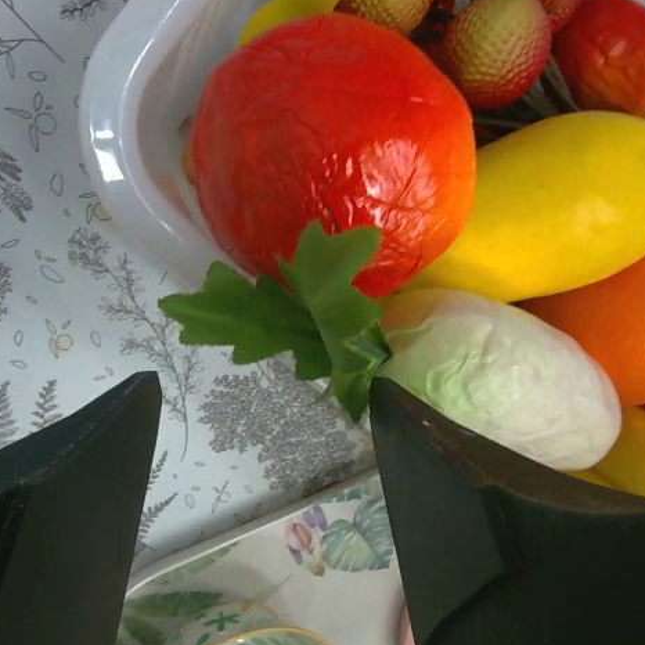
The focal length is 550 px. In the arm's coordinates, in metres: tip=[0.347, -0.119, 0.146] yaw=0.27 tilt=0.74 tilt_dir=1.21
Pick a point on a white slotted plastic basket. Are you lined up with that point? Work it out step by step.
White slotted plastic basket: pixel (150, 65)
Spot straight below the gripper: (138, 291)
Gap right in the image ≈ -0.020 m, after correcting for the viewing angle (in raw pixels, the point is right of the landing spot)
Gap up in the image ≈ 0.082 m
Image right, in the arm's axes = (cos(yaw), sin(yaw)) = (cos(0.27), sin(0.27)) = (0.964, 0.267)
Image up, in the arm's axes = (-sin(yaw), cos(yaw)) = (-0.267, 0.964)
Move = gap right × image right + gap up × image up = -0.020 × (0.964, 0.267) + 0.082 × (-0.267, 0.964) = (-0.041, 0.074) m
New position = tip + move = (0.347, -0.119) + (-0.041, 0.074) = (0.306, -0.045) m
Length of the move = √((-0.041)² + 0.074²) = 0.085 m
Lined up (within 0.02 m)? 0.085 ≥ 0.02, so no
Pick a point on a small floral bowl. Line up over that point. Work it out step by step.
Small floral bowl: pixel (237, 626)
Spot straight below the gripper: (138, 291)
Gap right in the image ≈ 0.027 m
Gap up in the image ≈ -0.170 m
Image right, in the arm's axes = (cos(yaw), sin(yaw)) = (cos(0.27), sin(0.27)) = (0.964, 0.267)
Image up, in the arm's axes = (-sin(yaw), cos(yaw)) = (-0.267, 0.964)
Move = gap right × image right + gap up × image up = 0.027 × (0.964, 0.267) + (-0.170) × (-0.267, 0.964) = (0.071, -0.157) m
New position = tip + move = (0.347, -0.119) + (0.071, -0.157) = (0.418, -0.276) m
Length of the move = √(0.071² + (-0.157)²) = 0.172 m
Lined up already (within 0.02 m)? 0.172 ≥ 0.02, so no
